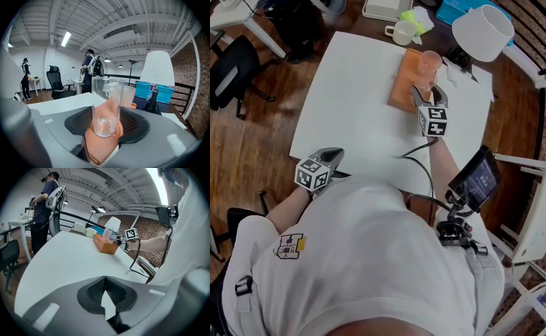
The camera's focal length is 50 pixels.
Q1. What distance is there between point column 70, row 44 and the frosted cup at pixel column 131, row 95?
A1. Around 4.24 metres

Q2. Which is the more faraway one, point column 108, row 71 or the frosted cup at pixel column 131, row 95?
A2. Point column 108, row 71

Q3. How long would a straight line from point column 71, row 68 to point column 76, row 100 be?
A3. Around 3.56 metres

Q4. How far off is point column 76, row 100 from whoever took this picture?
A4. Around 0.34 metres

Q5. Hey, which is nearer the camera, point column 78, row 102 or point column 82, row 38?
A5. Point column 78, row 102

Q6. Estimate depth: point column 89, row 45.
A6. Around 2.87 metres

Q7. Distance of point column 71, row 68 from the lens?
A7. Around 2.97 metres

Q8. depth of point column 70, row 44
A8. Around 2.41 metres

